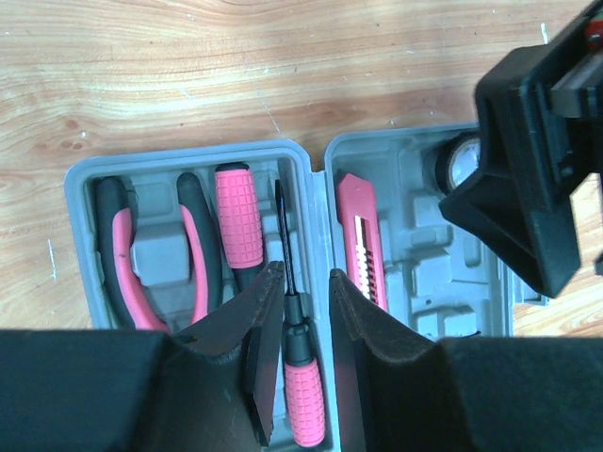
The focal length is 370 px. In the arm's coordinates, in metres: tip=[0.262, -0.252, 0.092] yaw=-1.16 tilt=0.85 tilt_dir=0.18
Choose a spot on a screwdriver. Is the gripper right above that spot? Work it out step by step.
Screwdriver: pixel (236, 187)
Going straight down, the gripper lands at: (279, 255)
Offset right in the image ≈ -0.025 m
Offset up in the image ≈ 0.037 m
Image right, in the arm's axes = (cos(yaw), sin(yaw)) = (cos(-1.16), sin(-1.16)) = (0.399, -0.917)
Image up, in the arm's axes = (-sin(yaw), cos(yaw)) = (0.917, 0.399)
Move = offset right × image right + offset up × image up = -0.025 × (0.399, -0.917) + 0.037 × (0.917, 0.399) = (0.024, 0.038) m
New position = tip + move = (0.262, -0.252) + (0.024, 0.038) = (0.286, -0.214) m
Length of the move = √(0.024² + 0.038²) = 0.045 m
Lined up (within 0.02 m)? 0.045 ≥ 0.02, so no
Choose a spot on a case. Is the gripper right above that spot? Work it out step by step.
Case: pixel (448, 287)
Going straight down, the gripper lands at: (279, 255)
Offset right in the image ≈ 0.116 m
Offset up in the image ≈ -0.023 m
Image right, in the arm's axes = (cos(yaw), sin(yaw)) = (cos(-1.16), sin(-1.16)) = (0.399, -0.917)
Image up, in the arm's axes = (-sin(yaw), cos(yaw)) = (0.917, 0.399)
Move = offset right × image right + offset up × image up = 0.116 × (0.399, -0.917) + (-0.023) × (0.917, 0.399) = (0.025, -0.116) m
New position = tip + move = (0.262, -0.252) + (0.025, -0.116) = (0.287, -0.368) m
Length of the move = √(0.025² + (-0.116)²) = 0.119 m
Lined up (within 0.02 m)? 0.119 ≥ 0.02, so no
